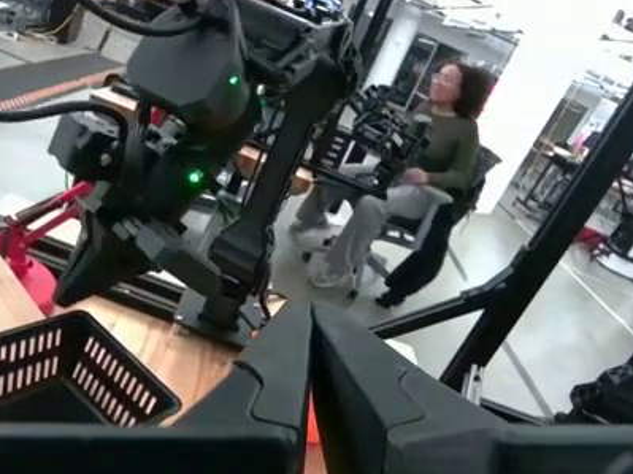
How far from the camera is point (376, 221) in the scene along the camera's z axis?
2573 millimetres

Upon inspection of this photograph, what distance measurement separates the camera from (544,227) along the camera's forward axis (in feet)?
2.292

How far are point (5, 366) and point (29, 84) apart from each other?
13.399 feet

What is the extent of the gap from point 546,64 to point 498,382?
10.587ft

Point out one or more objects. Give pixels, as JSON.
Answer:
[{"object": "person", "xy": [418, 168]}]

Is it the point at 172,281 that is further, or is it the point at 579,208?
the point at 172,281

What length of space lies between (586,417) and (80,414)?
2.553 ft

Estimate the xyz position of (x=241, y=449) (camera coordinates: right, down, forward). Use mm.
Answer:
(-5, 14, 34)

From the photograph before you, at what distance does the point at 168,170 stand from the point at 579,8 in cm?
514.0

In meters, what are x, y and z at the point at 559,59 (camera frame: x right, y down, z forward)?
(2.112, -1.556, 4.672)

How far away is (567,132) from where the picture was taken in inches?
198.71

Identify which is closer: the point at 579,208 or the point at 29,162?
the point at 579,208

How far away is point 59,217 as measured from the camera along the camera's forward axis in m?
0.609

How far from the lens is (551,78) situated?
4.719m

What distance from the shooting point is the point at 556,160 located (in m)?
5.133

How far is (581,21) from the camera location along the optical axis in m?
4.563

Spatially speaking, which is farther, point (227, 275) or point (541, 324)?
point (541, 324)

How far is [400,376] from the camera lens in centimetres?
7.1
